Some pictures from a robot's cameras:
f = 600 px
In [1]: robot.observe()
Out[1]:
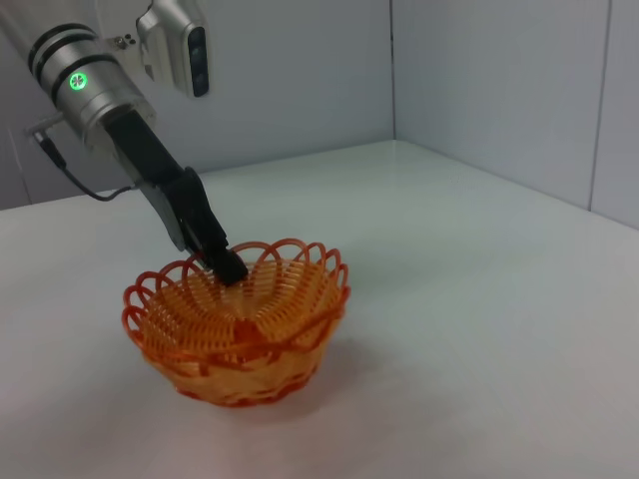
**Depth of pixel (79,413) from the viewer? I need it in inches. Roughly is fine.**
15 inches.

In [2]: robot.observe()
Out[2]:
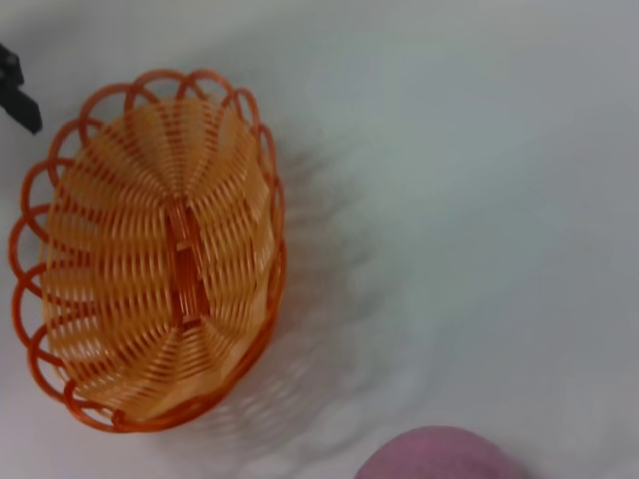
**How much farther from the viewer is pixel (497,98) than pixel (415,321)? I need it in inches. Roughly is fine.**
2 inches.

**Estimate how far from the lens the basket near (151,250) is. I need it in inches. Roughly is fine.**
12 inches.

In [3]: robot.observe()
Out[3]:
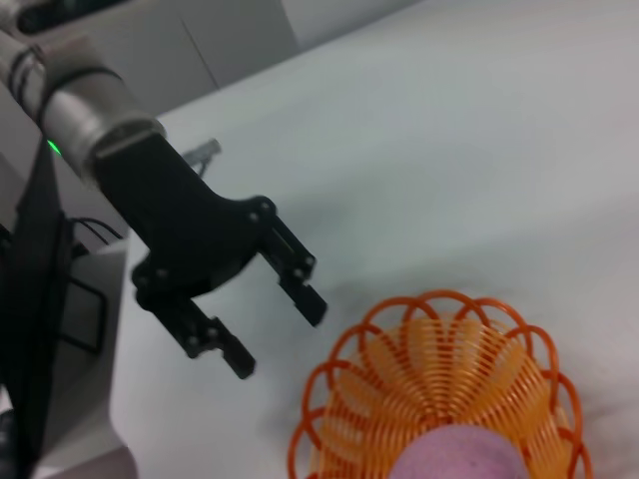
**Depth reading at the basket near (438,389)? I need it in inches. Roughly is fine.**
12 inches.

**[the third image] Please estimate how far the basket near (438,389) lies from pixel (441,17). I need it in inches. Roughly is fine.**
17 inches.

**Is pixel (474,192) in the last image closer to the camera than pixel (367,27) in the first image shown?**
Yes.

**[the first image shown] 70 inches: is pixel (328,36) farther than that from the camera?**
No.

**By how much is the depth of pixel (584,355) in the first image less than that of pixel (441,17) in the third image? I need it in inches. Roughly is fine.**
9 inches.

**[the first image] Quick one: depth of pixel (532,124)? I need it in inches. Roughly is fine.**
26 inches.

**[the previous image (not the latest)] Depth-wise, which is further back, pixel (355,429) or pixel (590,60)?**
Pixel (590,60).

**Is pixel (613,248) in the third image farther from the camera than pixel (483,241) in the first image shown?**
No.

